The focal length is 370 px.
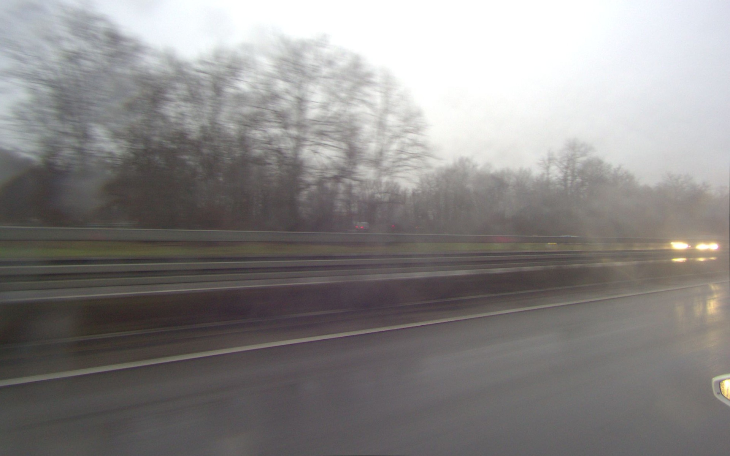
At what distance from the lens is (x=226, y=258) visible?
676 centimetres

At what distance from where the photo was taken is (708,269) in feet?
50.4

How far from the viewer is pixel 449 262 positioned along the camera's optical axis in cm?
895

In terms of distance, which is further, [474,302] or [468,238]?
[468,238]

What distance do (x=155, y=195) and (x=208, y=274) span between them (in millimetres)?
27058

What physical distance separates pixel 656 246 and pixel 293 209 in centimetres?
2563

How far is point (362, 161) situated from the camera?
30.6m

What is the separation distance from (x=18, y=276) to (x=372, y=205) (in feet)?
105

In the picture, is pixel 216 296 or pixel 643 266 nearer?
pixel 216 296

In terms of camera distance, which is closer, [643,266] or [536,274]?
[536,274]

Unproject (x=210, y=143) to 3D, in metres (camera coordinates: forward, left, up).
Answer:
(33.11, 13.90, 7.43)

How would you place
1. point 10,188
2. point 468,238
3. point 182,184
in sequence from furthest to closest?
point 182,184 > point 468,238 > point 10,188

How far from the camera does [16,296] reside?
516cm

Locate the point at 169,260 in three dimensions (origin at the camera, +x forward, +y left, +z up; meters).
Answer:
(6.01, 3.18, -0.45)

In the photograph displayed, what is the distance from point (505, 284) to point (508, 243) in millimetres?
2040

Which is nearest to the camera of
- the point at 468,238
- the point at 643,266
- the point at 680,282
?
the point at 468,238

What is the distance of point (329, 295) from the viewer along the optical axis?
702 cm

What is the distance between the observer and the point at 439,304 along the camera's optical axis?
7.46 m

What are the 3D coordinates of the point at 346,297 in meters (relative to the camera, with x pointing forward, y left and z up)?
(6.65, 0.39, -1.15)

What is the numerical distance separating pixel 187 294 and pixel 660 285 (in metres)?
12.2

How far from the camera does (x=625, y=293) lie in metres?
9.34

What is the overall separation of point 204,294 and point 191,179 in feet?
90.1

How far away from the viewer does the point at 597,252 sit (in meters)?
12.2
